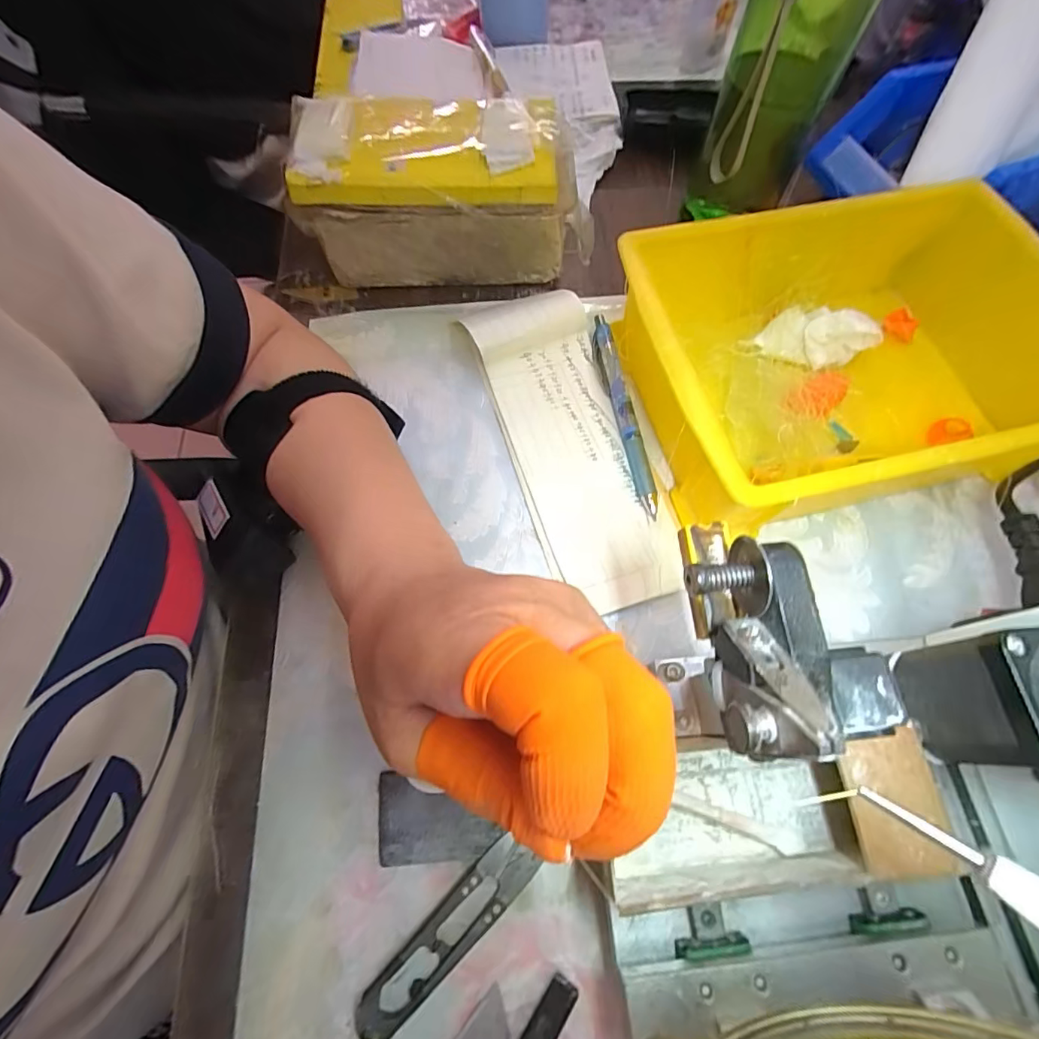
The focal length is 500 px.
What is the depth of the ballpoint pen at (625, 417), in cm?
31.3
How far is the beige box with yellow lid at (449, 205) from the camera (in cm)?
33.0
